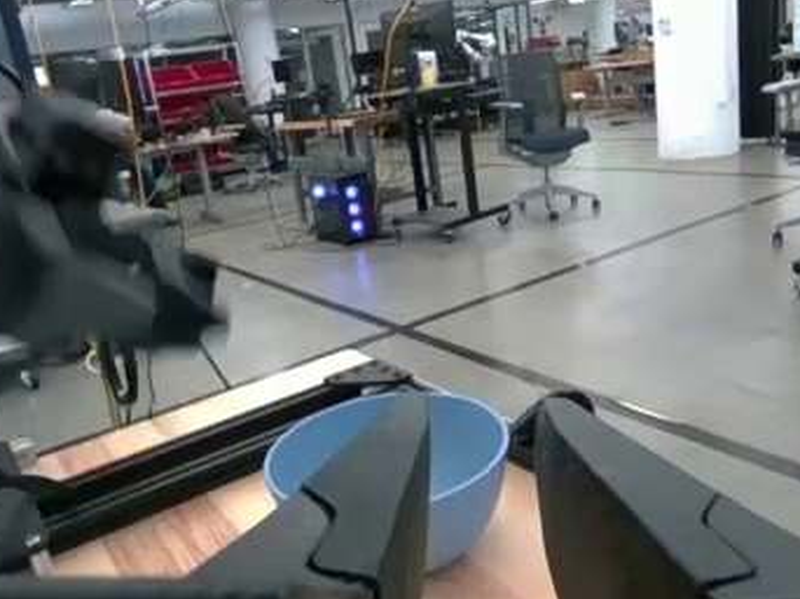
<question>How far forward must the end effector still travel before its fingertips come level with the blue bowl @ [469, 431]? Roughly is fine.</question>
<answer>About 13 inches.</answer>
